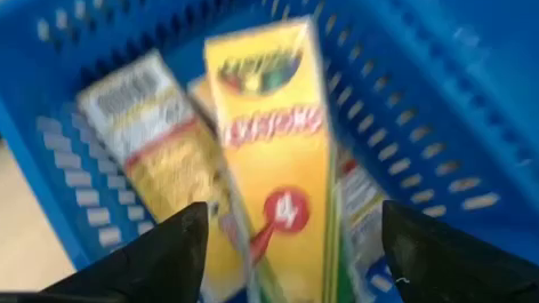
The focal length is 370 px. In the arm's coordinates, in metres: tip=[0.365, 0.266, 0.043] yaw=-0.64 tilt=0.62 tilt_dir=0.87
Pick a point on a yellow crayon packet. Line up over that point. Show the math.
Yellow crayon packet: at (278, 168)
Going straight down, the gripper lands at: (278, 223)
Offset right in the picture ≈ -0.003 m
Offset up in the picture ≈ 0.015 m
Picture right, in the arm's axes = (cos(yaw), sin(yaw)) = (cos(-0.64), sin(-0.64)) = (0.802, -0.597)
Picture up, in the arm's axes = (-sin(yaw), cos(yaw)) = (0.597, 0.802)
Move = offset right × picture right + offset up × picture up = -0.003 × (0.802, -0.597) + 0.015 × (0.597, 0.802) = (0.007, 0.014) m
Target = tip + move = (0.365, 0.266) + (0.007, 0.014) = (0.372, 0.280) m
Distance to move = √(0.007² + 0.014²) = 0.016 m
Lined up to begin with (within 0.02 m)? 0.016 < 0.02, so yes
